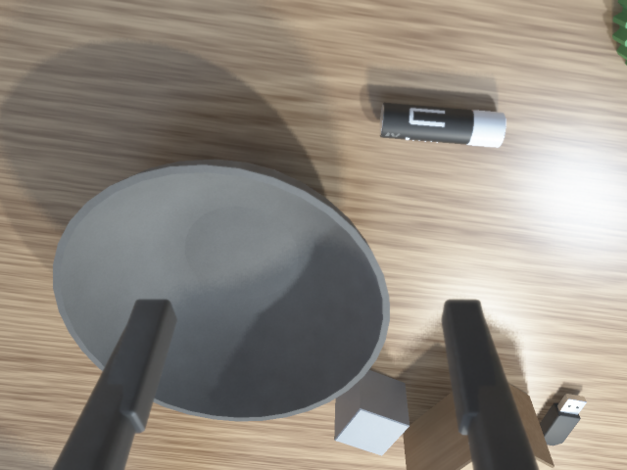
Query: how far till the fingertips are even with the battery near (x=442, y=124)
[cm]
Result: Roughly 10.8 centimeters
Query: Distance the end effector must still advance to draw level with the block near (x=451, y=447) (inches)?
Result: Roughly 2.2 inches
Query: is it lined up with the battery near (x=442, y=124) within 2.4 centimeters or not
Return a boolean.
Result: False
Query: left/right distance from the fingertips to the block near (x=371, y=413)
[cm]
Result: Right: 2.4 centimeters
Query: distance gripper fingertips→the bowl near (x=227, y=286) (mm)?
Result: Roughly 158 millimeters
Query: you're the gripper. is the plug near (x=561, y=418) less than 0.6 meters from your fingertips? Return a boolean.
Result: True
